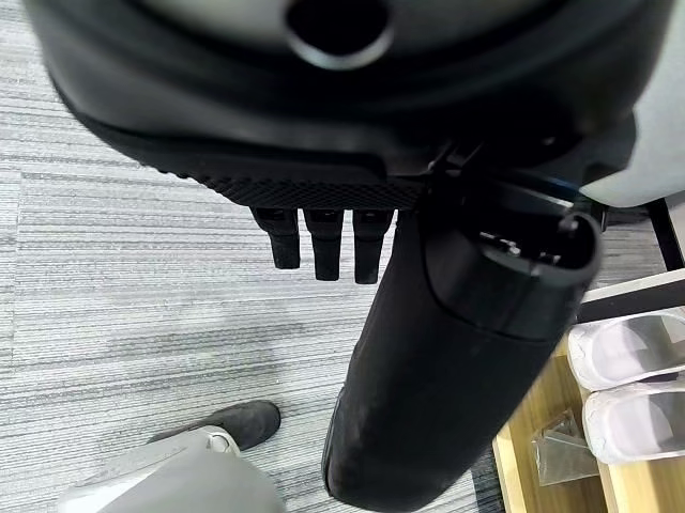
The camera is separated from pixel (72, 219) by 19 inches.
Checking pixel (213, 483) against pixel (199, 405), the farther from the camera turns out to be pixel (199, 405).
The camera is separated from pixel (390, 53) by 2 inches.
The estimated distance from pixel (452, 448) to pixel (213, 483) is 7 inches.
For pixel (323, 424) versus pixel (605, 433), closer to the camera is pixel (605, 433).
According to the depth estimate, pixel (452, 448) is 3 inches from the camera.
